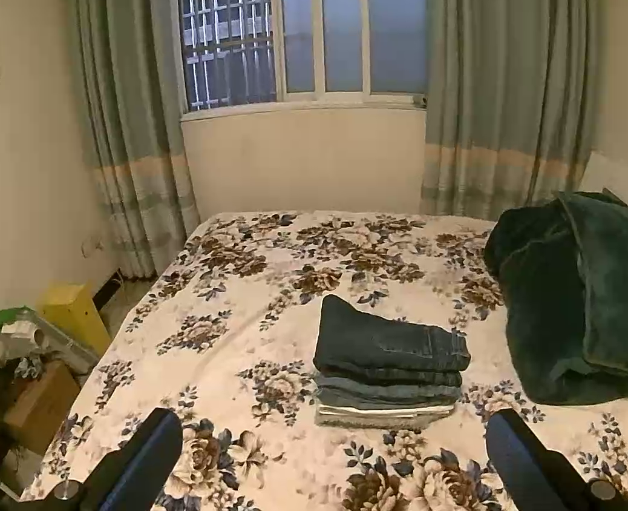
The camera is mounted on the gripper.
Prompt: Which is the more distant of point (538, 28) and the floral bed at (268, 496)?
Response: point (538, 28)

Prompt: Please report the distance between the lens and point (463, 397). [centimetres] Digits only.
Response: 83

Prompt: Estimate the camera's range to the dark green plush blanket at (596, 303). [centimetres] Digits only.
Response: 70

